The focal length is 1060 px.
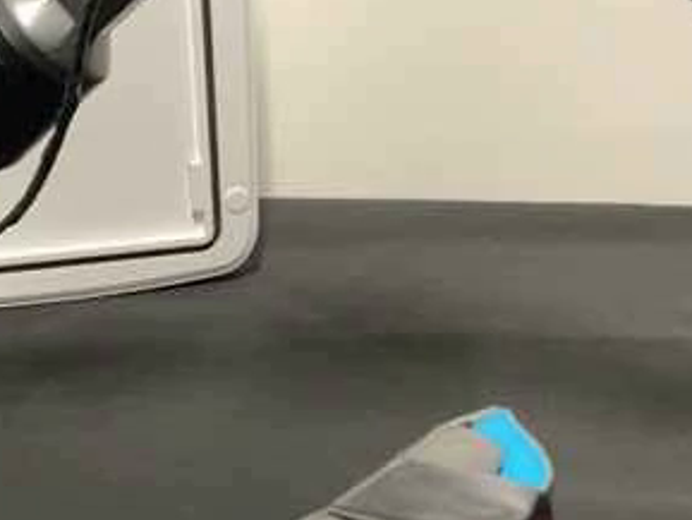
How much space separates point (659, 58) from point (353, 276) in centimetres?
31.9

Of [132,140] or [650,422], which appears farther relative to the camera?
[132,140]

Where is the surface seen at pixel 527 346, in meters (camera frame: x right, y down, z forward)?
(0.105, 0.050, 0.613)

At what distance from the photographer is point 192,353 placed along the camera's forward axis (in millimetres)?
606

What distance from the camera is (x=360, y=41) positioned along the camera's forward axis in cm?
85.3

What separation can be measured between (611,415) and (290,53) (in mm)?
442

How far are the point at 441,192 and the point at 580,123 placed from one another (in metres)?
0.123

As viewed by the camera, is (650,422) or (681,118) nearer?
(650,422)

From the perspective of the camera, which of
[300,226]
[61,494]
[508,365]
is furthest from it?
[300,226]

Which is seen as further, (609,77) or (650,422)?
(609,77)

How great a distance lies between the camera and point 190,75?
0.688m

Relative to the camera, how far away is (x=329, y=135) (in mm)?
876

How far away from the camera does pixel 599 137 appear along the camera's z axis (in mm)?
870

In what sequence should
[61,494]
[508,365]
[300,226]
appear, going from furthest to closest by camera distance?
[300,226] > [508,365] > [61,494]

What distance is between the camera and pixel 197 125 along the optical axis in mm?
698

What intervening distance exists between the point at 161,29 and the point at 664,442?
38.8cm

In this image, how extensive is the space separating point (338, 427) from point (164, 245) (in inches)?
9.44

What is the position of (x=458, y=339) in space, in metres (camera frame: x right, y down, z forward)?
(0.066, 0.046, 0.621)

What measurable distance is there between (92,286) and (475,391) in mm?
272

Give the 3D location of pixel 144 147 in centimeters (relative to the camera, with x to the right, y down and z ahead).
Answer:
(-12.9, -7.2, 69.3)

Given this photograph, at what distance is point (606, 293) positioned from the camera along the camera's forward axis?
0.690 metres

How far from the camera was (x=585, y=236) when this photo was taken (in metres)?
0.801

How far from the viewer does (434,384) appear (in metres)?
0.563
